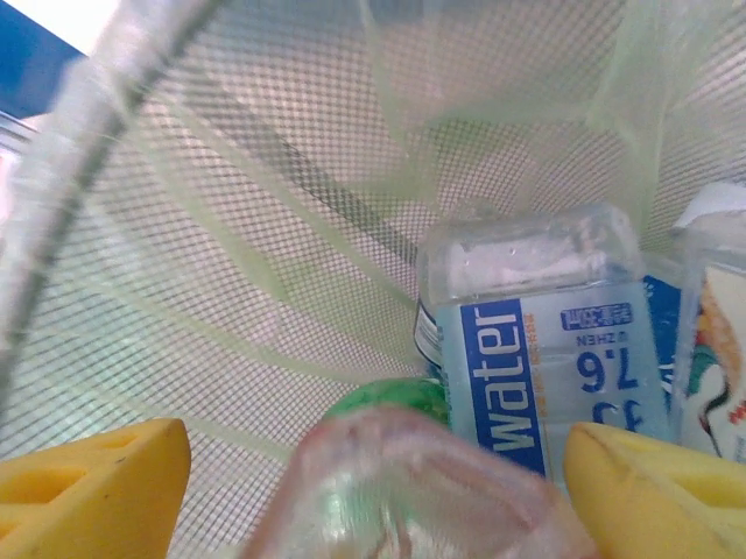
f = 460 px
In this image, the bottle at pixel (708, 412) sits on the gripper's right.
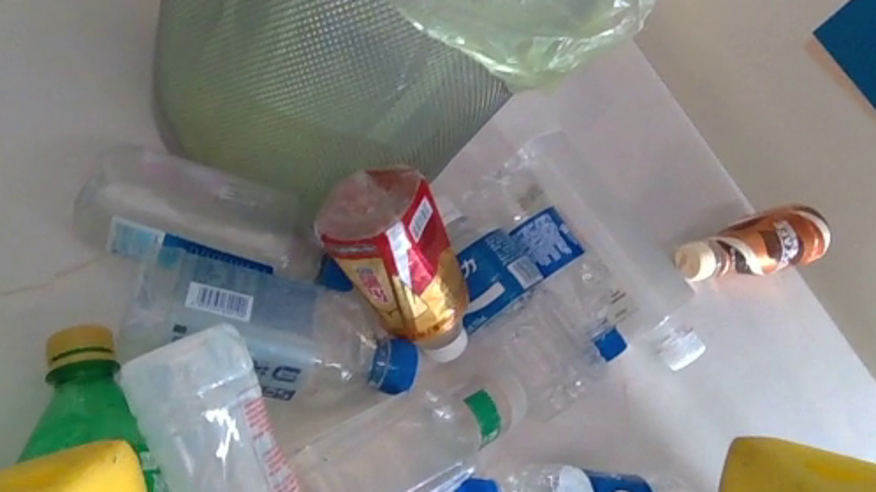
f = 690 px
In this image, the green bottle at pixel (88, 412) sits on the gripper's left.
